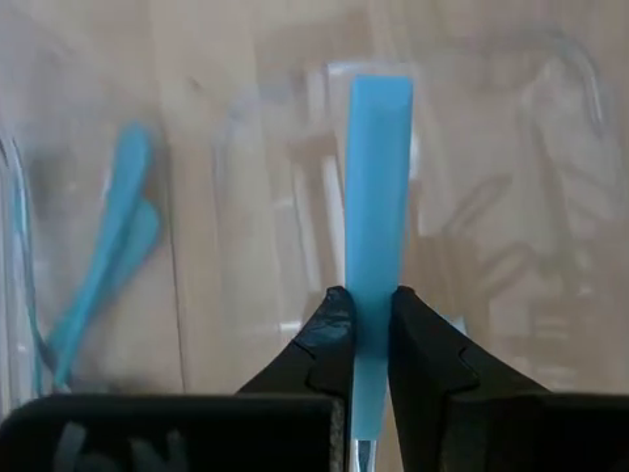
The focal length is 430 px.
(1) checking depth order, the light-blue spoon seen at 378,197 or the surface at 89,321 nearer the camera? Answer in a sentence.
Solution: The nearer one is the light-blue spoon seen at 378,197.
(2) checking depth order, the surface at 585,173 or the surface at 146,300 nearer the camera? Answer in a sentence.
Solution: The nearer one is the surface at 585,173.
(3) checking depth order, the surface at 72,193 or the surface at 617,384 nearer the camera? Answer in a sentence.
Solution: The nearer one is the surface at 617,384.
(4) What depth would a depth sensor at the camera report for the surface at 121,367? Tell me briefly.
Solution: Around 7.2 inches.
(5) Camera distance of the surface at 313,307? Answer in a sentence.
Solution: The surface at 313,307 sits about 6.4 inches away.
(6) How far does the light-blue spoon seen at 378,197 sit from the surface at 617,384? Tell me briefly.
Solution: Around 4.3 inches, point to point.
